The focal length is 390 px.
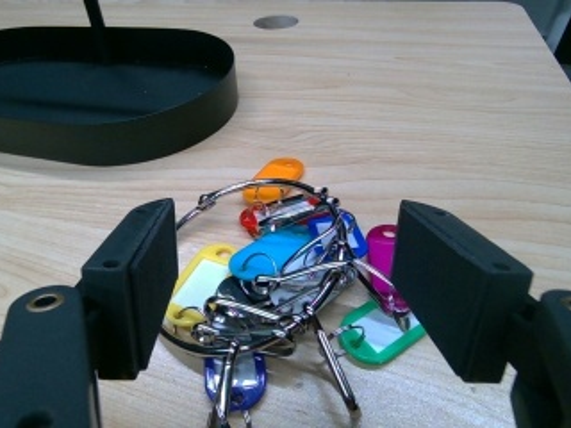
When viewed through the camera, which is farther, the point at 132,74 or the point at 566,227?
the point at 132,74

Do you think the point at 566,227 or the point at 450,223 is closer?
the point at 450,223

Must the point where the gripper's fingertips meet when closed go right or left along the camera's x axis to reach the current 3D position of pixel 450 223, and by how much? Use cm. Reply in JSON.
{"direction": "right", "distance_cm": 3.8}

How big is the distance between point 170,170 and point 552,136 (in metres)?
0.232

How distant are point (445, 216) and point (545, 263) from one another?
0.371 ft

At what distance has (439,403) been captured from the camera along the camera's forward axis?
13.2 cm

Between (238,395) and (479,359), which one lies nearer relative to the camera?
(479,359)

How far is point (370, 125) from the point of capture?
26.0 centimetres

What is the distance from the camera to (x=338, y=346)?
0.145 m

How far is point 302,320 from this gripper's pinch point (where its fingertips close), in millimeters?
35

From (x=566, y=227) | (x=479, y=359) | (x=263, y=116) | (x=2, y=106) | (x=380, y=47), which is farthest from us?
(x=380, y=47)

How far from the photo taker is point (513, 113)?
0.882 feet

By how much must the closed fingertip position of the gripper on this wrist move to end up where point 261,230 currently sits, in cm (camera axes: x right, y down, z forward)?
(-1.0, -0.1, 6.4)

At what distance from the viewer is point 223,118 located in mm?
261

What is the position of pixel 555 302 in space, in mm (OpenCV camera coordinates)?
(46, 15, 70)

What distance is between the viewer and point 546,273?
0.173 metres

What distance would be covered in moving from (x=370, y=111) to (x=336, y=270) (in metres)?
0.165

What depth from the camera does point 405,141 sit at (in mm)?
247

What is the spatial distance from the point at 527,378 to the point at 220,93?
0.223 m

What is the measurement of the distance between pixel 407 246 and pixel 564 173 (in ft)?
0.571

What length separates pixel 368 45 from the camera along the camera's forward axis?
0.364 m

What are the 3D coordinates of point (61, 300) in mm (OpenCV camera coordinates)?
(-40, 16, 66)

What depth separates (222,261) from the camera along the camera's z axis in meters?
0.172

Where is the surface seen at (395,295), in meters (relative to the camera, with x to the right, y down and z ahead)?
(0.042, 0.031, 0.153)

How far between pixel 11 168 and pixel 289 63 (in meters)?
0.231

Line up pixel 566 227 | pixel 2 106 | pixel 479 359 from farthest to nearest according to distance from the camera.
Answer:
1. pixel 2 106
2. pixel 566 227
3. pixel 479 359

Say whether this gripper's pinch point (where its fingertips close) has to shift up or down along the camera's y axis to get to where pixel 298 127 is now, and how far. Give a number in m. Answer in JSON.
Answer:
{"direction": "up", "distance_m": 0.066}
